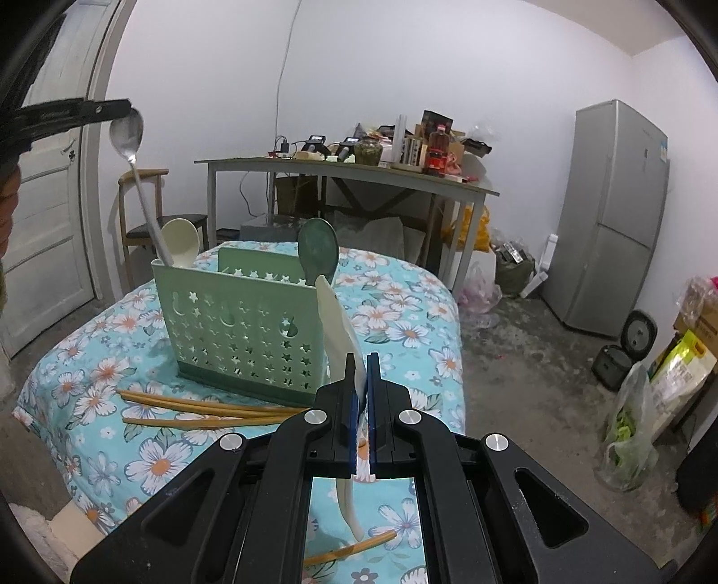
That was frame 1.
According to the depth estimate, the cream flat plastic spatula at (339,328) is 108 millimetres from the camera.
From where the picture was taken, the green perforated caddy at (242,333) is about 233 millimetres away.
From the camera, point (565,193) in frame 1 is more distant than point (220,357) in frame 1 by 1404 millimetres.
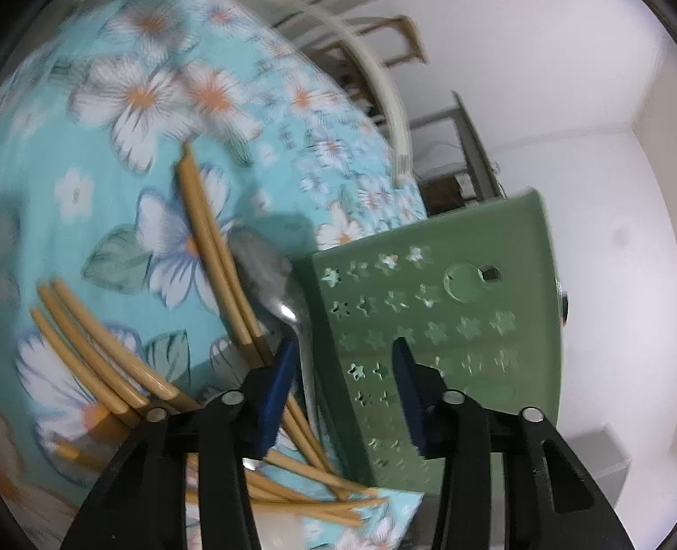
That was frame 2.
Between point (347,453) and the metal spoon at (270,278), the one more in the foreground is the metal spoon at (270,278).
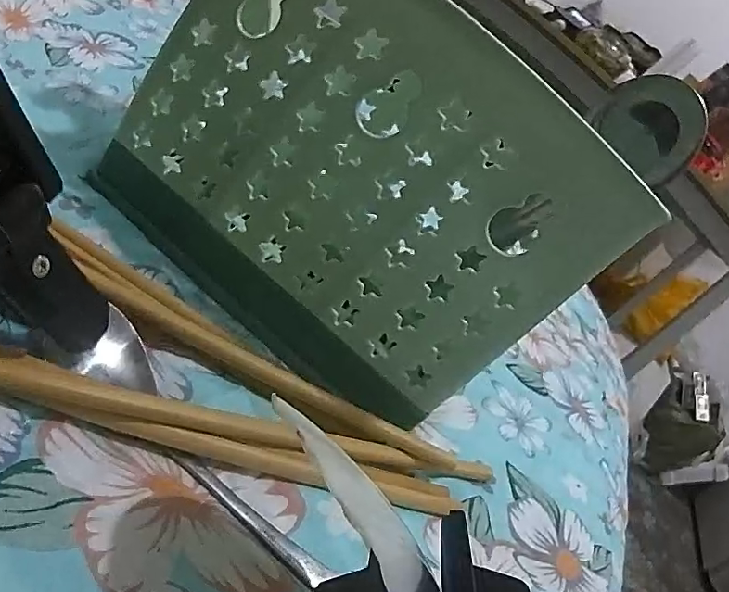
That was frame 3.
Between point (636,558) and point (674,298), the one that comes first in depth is point (636,558).
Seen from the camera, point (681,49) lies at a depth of 1157 millimetres.
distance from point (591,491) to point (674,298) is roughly 1604 millimetres
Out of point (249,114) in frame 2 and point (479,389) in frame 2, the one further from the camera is point (249,114) in frame 2.
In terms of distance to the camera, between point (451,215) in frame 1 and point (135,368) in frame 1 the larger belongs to point (451,215) in frame 1.
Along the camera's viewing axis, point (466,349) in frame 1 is 1242 millimetres out.
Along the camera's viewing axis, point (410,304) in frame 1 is 478 millimetres out.
